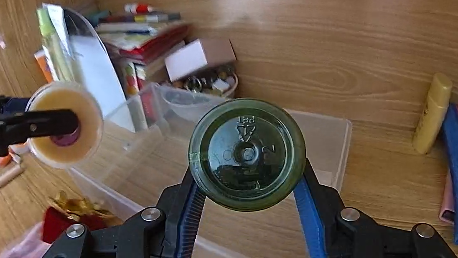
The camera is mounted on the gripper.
To place the dark green bottle near (246, 147) at the yellow bottle near (431, 119), the robot would have to move it horizontally to the right in the image.
the depth move for the dark green bottle near (246, 147) to reach the yellow bottle near (431, 119), relative to the camera, is farther
